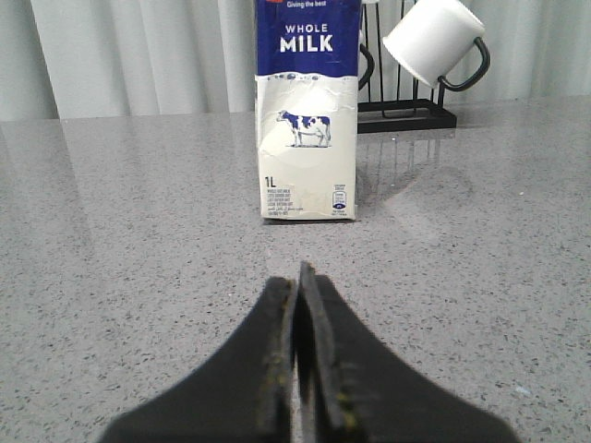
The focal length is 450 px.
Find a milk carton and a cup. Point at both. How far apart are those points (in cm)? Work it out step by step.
Milk carton: pixel (307, 37), depth ≈ 30.6 cm
Cup: pixel (438, 31), depth ≈ 52.0 cm
Gap in the image plane ≈ 17.5 cm
Depth gap = 52.0 − 30.6 = 21.4 cm
Total distance = √(gap in the image plane² + depth gap²) = √(17.5² + 21.4²) = 27.6 cm
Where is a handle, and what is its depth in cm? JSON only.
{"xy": [463, 87], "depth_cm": 55.8}
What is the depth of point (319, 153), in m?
0.33
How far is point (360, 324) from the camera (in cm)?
9.1
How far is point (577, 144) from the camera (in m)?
0.51
